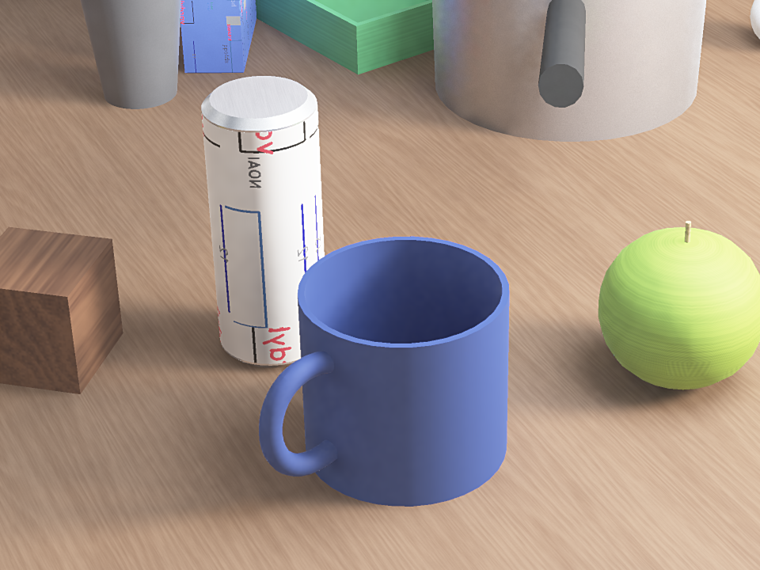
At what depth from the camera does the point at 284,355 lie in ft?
2.848

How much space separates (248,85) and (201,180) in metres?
0.214

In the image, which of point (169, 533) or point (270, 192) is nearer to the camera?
point (169, 533)

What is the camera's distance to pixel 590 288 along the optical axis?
3.056 ft

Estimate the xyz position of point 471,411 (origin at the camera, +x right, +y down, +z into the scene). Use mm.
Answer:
(39, 54, 767)

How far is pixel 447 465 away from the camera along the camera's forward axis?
2.541 ft

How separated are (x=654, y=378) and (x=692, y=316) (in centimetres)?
4.0

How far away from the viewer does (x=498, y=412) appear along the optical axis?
2.577ft

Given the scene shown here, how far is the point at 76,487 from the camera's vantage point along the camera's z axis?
0.799 m

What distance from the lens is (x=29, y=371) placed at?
33.90 inches

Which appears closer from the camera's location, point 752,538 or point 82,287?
point 752,538

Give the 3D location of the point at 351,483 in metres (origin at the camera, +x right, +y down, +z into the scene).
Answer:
(-0.013, 0.086, 0.784)

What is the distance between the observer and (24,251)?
868 millimetres

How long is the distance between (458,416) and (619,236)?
0.811 ft

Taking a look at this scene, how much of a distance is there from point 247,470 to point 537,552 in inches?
5.45

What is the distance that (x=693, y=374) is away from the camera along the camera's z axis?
2.697ft

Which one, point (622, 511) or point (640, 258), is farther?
point (640, 258)

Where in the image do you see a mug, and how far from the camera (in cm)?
[397, 393], 75.1 cm
